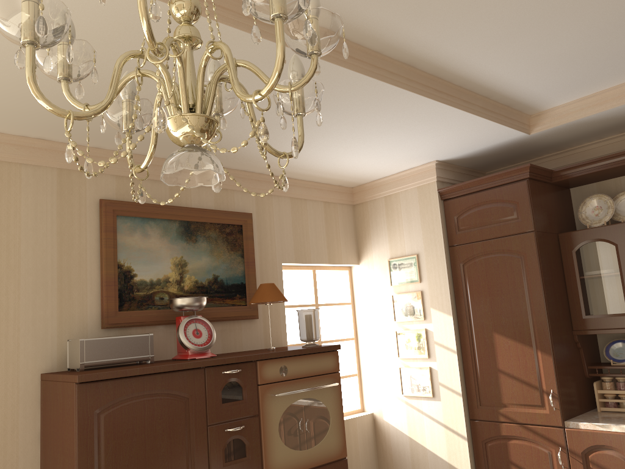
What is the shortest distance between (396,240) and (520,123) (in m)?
1.19

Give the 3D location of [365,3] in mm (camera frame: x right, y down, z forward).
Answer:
(191, -834, 1954)

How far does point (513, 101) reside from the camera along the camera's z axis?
2984 mm

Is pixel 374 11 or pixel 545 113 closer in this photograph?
pixel 374 11

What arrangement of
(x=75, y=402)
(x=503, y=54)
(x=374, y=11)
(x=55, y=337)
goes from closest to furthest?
(x=374, y=11)
(x=75, y=402)
(x=503, y=54)
(x=55, y=337)

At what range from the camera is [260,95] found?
0.71 m

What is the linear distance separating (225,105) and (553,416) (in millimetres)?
2823

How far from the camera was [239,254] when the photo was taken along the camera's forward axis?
11.2 feet

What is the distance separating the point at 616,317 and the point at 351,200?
197cm

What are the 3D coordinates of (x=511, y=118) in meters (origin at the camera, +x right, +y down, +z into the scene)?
(1.14, -0.66, 3.11)

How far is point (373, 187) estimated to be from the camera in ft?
13.4

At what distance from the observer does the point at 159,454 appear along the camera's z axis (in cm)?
240

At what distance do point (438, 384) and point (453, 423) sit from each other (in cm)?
26

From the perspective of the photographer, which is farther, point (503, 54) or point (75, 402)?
point (503, 54)

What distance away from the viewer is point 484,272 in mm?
3424

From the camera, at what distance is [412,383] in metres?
3.75

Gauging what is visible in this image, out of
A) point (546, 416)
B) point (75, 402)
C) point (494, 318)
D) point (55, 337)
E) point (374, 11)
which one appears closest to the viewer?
point (374, 11)

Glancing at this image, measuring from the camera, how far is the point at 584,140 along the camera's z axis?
3474mm

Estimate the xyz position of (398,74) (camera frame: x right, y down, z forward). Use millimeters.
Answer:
(388, -717, 2433)

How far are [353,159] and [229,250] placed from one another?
98 centimetres

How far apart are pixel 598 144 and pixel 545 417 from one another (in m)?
1.75

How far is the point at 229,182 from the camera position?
11.4ft

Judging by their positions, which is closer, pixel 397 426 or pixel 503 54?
pixel 503 54
